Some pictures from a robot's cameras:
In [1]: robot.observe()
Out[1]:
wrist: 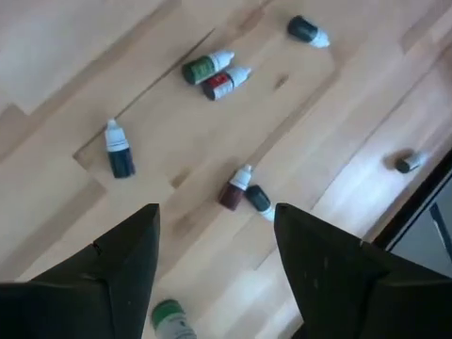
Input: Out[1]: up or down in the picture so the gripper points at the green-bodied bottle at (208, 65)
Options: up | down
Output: up
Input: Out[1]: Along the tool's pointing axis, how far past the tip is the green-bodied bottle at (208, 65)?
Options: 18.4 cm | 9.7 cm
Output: 18.4 cm
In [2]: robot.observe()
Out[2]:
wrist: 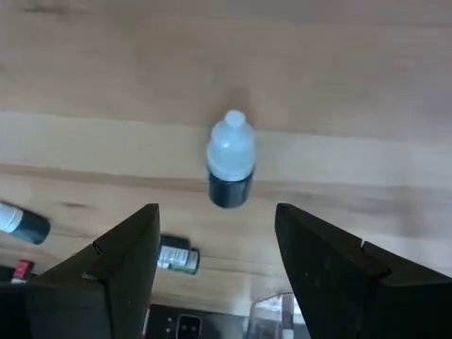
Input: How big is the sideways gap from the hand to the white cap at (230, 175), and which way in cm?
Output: 0.2 cm right
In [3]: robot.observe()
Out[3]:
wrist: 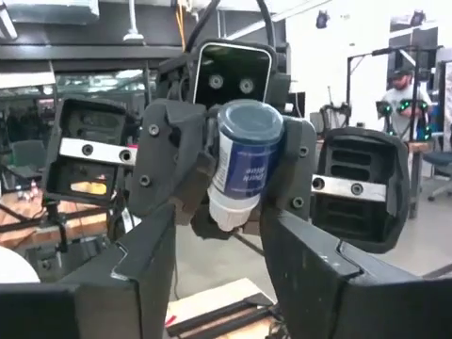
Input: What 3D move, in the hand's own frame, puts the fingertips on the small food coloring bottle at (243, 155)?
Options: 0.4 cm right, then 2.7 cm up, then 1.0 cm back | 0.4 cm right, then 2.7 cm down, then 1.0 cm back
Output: 0.4 cm right, then 2.7 cm up, then 1.0 cm back
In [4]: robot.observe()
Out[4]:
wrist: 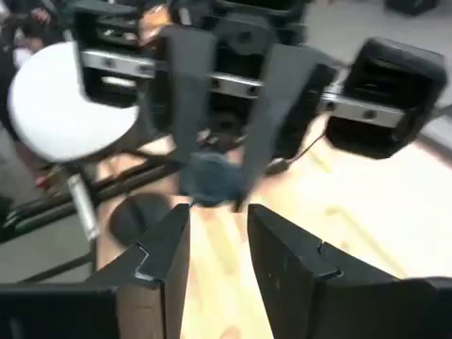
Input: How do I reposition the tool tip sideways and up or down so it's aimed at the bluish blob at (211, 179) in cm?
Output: 0.5 cm left, then 1.6 cm up
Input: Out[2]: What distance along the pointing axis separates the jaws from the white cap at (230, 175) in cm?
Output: 0.6 cm
